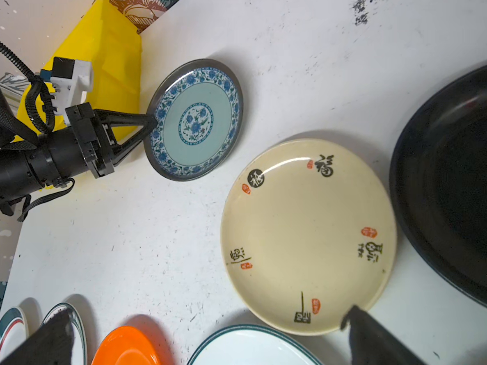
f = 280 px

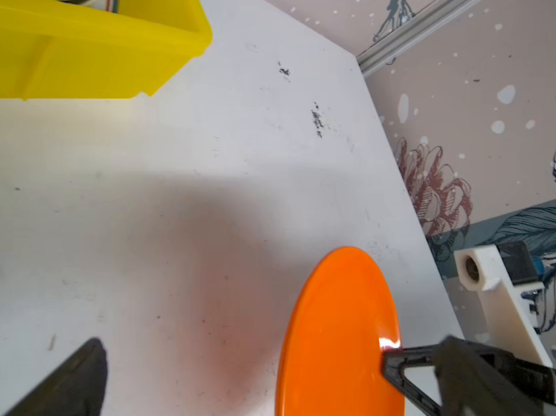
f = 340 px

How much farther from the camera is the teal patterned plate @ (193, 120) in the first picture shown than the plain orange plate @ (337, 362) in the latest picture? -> 15.4 cm
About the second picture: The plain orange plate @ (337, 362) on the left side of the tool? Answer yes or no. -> no
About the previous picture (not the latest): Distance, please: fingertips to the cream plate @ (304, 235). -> around 17.0 cm
